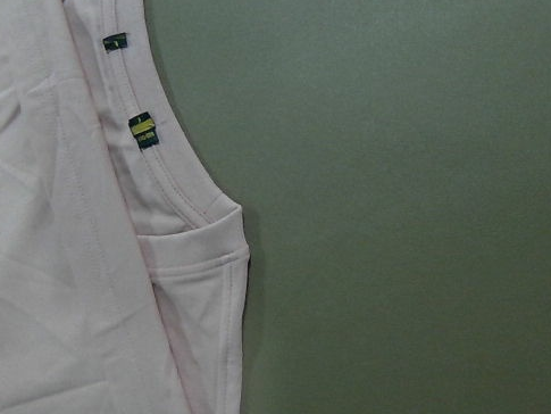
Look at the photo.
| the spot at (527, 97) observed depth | 237 millimetres |
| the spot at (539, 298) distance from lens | 233 millimetres |
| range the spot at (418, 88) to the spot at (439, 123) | 19 millimetres |
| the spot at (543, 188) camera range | 234 millimetres |
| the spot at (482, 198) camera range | 238 millimetres |
